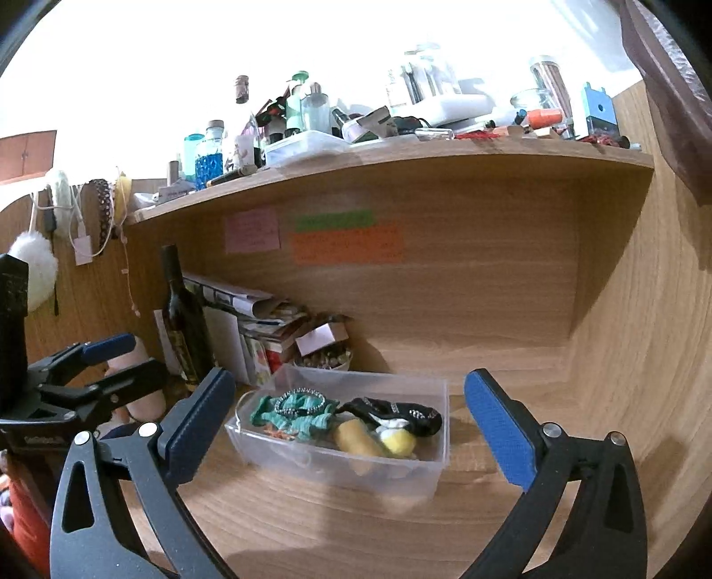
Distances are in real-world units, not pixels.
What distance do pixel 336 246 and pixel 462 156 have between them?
0.304 m

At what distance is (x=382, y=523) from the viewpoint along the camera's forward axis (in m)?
0.213

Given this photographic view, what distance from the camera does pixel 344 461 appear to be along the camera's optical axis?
0.242 metres

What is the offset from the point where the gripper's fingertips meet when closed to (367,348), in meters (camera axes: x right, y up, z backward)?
(0.034, -0.063, -0.387)

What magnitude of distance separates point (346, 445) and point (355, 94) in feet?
1.763

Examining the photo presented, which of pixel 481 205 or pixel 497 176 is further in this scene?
pixel 481 205

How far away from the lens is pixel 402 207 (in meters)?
0.422

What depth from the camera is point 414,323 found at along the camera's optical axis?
473 mm

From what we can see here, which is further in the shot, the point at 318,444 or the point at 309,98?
the point at 309,98

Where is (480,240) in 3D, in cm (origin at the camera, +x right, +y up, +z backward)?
(20.9, 8.8, -39.7)

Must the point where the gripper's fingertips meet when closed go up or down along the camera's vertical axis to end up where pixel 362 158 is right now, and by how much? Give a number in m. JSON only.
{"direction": "up", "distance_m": 0.155}

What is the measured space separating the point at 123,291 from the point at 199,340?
0.193 meters

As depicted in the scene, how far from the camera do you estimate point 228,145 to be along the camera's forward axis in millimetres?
287

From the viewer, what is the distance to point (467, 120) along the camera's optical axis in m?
0.221

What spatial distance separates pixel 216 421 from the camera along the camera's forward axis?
0.287ft

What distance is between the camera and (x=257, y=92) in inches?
17.65

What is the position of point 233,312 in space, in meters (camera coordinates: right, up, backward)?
(-0.204, -0.030, -0.457)

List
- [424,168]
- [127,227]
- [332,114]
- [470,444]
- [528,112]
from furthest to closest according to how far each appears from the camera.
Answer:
1. [127,227]
2. [332,114]
3. [470,444]
4. [424,168]
5. [528,112]

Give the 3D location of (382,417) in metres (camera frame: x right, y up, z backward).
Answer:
(0.040, -0.147, -0.308)

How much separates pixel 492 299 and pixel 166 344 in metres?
0.608

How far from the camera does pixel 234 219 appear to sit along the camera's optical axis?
1.731 ft

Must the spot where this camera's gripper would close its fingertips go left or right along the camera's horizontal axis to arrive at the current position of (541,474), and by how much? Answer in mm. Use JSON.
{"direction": "right", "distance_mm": 49}

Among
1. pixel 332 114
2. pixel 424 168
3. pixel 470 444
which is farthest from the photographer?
pixel 332 114

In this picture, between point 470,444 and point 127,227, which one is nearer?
point 470,444

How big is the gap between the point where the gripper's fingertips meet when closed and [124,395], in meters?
0.119

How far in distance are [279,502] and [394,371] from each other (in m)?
0.326

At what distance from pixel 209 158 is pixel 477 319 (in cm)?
48.6
